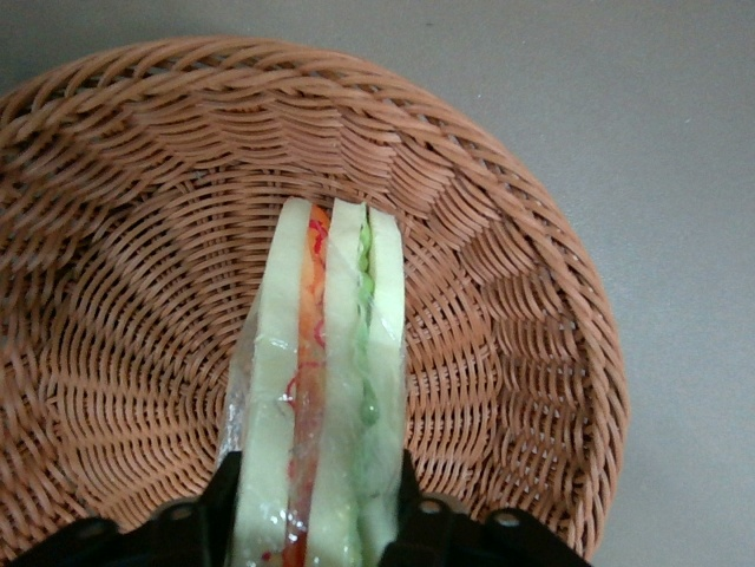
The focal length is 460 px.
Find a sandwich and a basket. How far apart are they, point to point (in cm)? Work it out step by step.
Sandwich: pixel (325, 377), depth ≈ 13.4 cm
Basket: pixel (130, 236), depth ≈ 20.0 cm
Difference across the image ≈ 10.6 cm
Depth difference = 20.0 − 13.4 = 6.6 cm
Total distance = √(difference across the image² + depth difference²) = √(10.6² + 6.6²) = 12.5 cm
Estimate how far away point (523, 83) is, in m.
0.204
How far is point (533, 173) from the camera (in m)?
0.213
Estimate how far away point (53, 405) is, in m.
0.207
